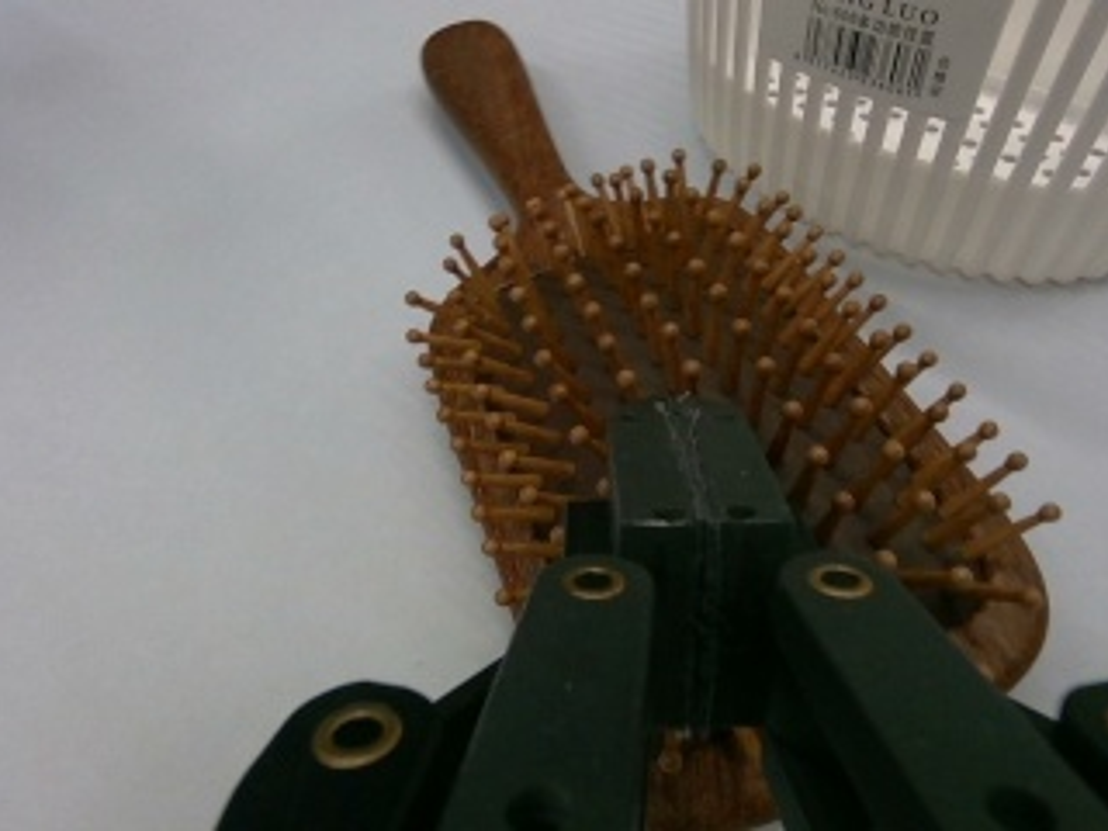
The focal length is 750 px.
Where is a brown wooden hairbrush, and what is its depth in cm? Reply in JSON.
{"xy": [652, 289], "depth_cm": 16.6}
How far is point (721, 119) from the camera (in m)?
0.200
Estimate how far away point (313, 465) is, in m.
0.163
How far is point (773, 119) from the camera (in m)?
0.180
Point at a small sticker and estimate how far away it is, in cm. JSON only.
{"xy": [905, 50], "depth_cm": 14.7}
